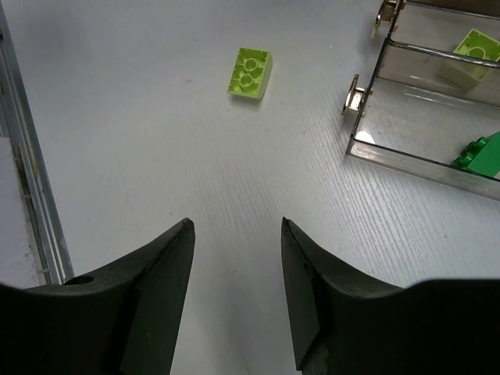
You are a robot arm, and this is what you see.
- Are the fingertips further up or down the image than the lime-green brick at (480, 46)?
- In the image, the fingertips appear further down.
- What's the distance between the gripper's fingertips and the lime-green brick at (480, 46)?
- 25.7 centimetres from the fingertips.
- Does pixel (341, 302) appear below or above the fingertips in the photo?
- Pixel (341, 302) appears below the fingertips in the photo.
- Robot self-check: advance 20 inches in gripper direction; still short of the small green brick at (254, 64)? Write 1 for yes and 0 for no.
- 0
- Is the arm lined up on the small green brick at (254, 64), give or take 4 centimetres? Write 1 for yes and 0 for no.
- 1
